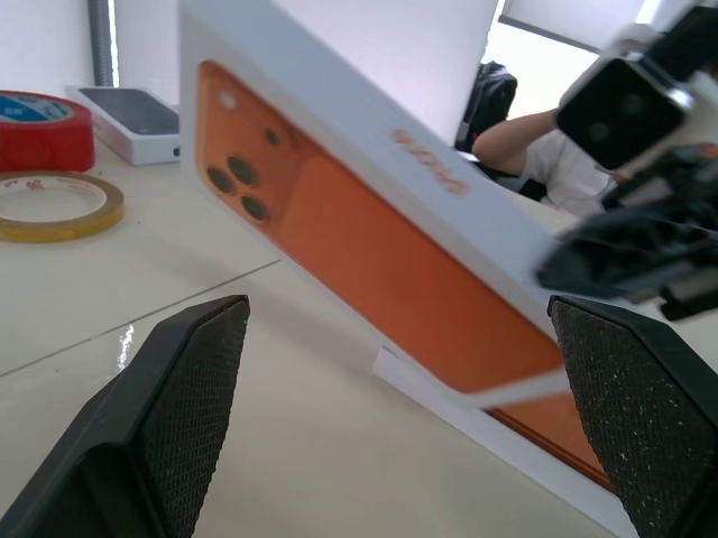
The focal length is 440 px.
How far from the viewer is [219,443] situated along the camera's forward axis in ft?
0.267

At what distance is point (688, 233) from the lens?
139 mm

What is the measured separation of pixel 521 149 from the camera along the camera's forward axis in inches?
39.57

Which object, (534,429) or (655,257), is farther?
(534,429)

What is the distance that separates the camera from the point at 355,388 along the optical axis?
0.252 meters

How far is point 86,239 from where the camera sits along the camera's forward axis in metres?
0.322

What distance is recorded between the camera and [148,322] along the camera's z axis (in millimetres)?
264

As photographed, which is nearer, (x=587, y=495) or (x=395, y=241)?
(x=395, y=241)

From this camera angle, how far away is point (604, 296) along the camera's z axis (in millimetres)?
132

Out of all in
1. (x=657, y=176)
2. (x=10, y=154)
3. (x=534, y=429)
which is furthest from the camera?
(x=10, y=154)

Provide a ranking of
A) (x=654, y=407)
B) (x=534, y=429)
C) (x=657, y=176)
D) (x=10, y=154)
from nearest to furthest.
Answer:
1. (x=654, y=407)
2. (x=657, y=176)
3. (x=534, y=429)
4. (x=10, y=154)

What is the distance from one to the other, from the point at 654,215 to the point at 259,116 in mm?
139

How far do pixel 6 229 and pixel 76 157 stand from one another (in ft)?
0.410

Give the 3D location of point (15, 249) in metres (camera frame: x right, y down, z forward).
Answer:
(-0.232, -0.015, 0.294)

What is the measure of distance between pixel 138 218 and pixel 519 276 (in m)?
0.328

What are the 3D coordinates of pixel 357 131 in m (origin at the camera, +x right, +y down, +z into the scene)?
(-0.001, -0.043, 0.138)

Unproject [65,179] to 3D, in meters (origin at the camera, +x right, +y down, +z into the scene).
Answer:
(-0.251, -0.078, 0.373)

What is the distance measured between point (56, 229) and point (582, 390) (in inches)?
13.55

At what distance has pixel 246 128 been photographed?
163 mm

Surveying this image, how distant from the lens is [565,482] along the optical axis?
0.715 feet

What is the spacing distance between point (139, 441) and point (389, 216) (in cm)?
10.9

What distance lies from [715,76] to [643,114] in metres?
0.025

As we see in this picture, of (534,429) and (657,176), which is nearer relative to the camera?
(657,176)
